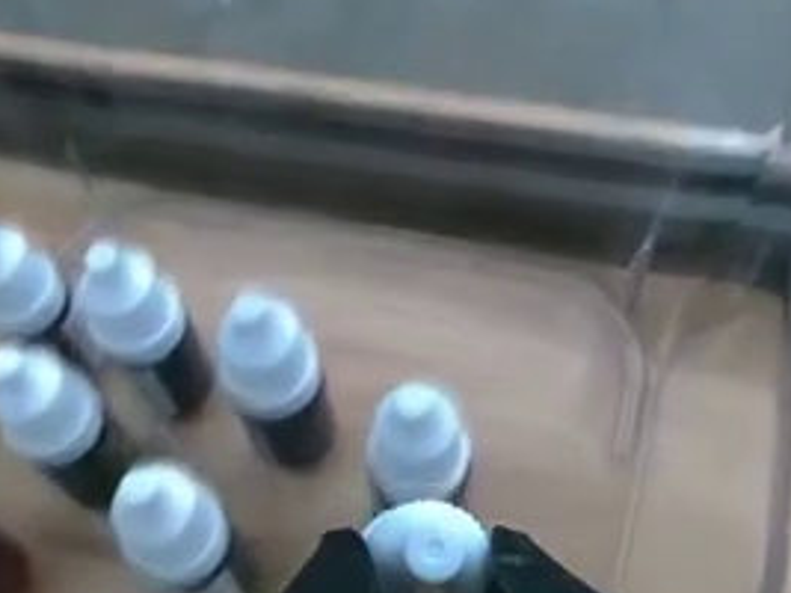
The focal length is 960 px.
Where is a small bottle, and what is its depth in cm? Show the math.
Position in the image: (262, 342)
Edges: (222, 393), (317, 369)
Apparent span = sqrt((317 - 222)**2 + (393 - 369)**2) = 98 px
Actual span ~ 1.8 cm
Distance = focal length * actual span / apparent span = 960 * 1.8 / 98 = 17.6 cm
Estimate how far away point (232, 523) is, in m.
0.20
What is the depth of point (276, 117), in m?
0.22
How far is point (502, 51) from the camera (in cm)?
25.0
